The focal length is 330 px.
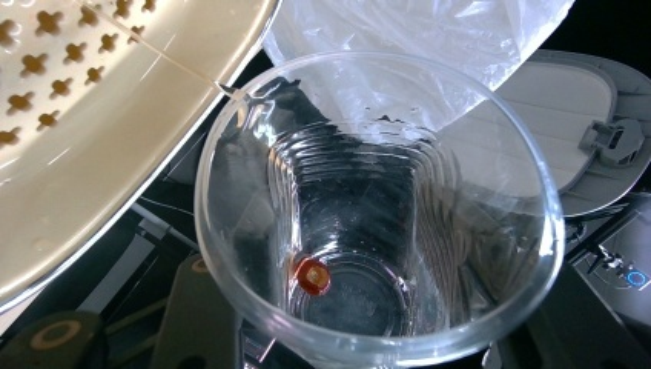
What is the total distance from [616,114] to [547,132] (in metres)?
0.061

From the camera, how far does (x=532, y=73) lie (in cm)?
36.3

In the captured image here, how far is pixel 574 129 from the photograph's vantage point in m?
0.333

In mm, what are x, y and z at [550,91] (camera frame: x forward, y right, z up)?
(351, 239, 98)

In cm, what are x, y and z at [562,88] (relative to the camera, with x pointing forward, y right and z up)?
(34.8, 25.0, 10.0)

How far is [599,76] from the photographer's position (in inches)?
13.35

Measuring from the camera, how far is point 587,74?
34.3 cm

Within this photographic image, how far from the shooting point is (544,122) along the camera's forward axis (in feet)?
1.132

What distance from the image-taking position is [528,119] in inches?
13.84

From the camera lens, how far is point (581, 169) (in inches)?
12.74

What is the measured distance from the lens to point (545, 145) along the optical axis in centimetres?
33.9

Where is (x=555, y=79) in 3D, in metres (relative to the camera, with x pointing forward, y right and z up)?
(0.353, 0.245, 0.112)

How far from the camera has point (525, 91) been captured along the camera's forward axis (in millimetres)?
360
